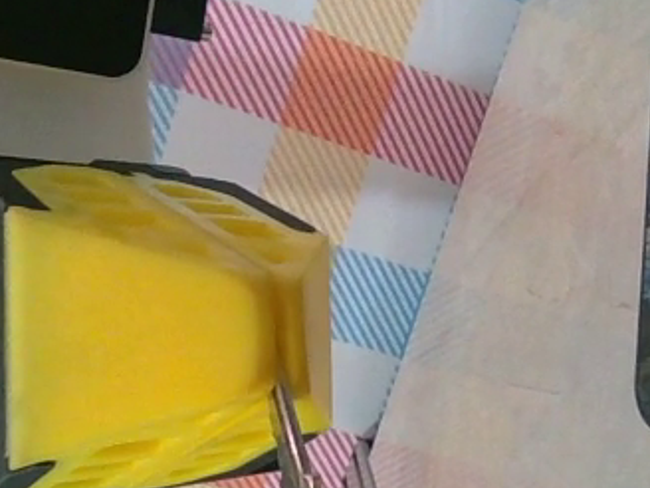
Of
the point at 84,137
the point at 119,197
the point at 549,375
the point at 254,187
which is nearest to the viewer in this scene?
the point at 119,197

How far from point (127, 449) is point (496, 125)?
1.774 ft

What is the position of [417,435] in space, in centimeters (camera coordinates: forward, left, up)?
(57.1, -6.9, -14.3)

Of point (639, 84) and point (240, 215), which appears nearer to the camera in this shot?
point (240, 215)

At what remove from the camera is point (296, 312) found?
0.333ft

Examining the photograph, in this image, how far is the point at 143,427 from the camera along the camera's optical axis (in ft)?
0.335

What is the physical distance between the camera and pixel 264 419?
0.113 metres

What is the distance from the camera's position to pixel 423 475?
0.531 metres

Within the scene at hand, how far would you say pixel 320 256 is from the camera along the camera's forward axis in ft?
0.401

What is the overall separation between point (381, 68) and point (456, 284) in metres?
0.227

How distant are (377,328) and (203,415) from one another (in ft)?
2.116

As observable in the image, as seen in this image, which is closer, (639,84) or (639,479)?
(639,479)

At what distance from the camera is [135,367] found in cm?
10.1

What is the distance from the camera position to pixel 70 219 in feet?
0.351

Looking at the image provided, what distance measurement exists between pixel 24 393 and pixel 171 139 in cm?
61.6

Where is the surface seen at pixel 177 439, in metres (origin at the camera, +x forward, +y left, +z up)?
(0.112, 0.021, -0.028)

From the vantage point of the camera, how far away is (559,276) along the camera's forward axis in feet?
1.333

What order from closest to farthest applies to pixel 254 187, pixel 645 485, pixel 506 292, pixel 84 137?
pixel 84 137
pixel 645 485
pixel 506 292
pixel 254 187

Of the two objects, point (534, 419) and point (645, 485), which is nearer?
point (645, 485)

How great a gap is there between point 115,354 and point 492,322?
410 millimetres

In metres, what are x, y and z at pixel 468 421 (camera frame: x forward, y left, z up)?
(0.474, -0.090, -0.111)

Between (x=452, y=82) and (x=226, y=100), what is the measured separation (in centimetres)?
20.2

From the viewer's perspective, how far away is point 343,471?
2.496 feet
